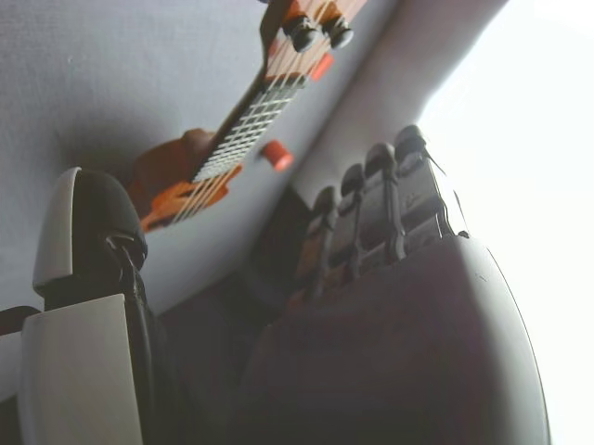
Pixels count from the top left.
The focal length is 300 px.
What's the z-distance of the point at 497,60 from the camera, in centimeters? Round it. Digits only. 34
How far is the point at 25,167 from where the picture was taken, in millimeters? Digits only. 207
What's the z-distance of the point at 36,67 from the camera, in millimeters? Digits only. 168
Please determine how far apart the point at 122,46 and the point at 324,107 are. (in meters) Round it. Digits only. 0.28
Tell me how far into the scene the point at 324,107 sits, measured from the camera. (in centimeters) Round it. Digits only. 43
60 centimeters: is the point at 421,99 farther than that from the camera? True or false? False.
